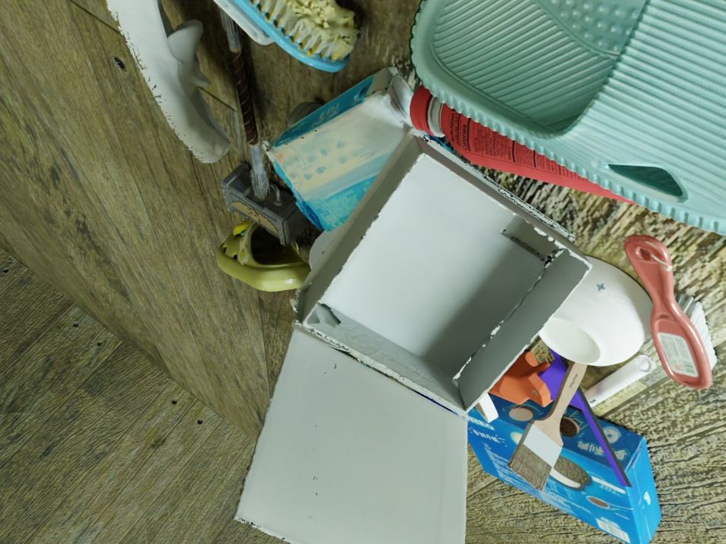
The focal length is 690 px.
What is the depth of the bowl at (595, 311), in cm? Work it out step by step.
Edge pixels: (629, 276), (574, 362)
Real size ≈ 8.6 cm
Apparent size = √((629 − 574)² + (362 − 276)²) = 102 px
Distance from the camera = focal length × real size ÷ apparent size = 690 × 8.6 ÷ 102 = 58.2 cm
